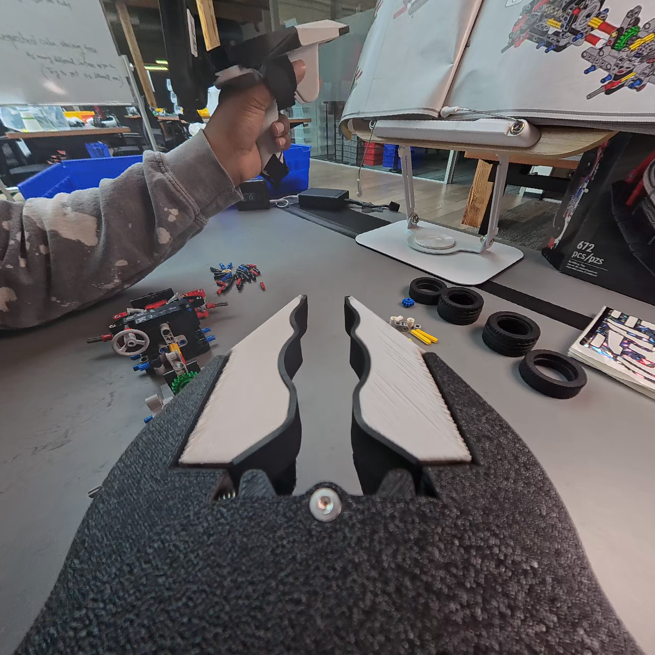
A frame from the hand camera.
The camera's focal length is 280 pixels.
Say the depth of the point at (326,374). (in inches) 9.6 inches
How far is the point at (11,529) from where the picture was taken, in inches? 6.3 inches
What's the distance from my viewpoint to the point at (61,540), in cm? 15.5 centimeters
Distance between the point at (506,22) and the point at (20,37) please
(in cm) 259.0 centimeters
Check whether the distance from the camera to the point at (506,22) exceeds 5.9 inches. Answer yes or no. yes
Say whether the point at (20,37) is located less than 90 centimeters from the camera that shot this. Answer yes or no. no
